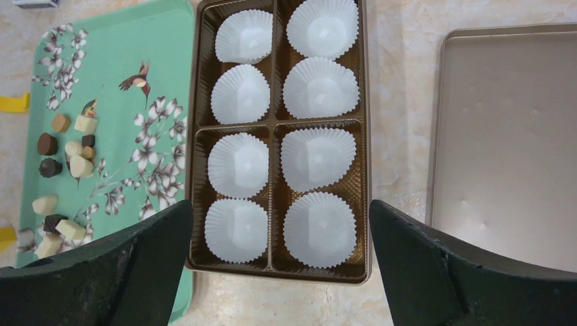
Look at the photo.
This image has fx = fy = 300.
Q1. What left-right shift would put the TCP in line with the green flowered tray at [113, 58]? (in inches) Just the number. Count left as positive.
A1. +11

Q2. Would the hand remain short of the green flowered tray following a 9.5 inches forward move along its axis? Return a boolean.
A2. true

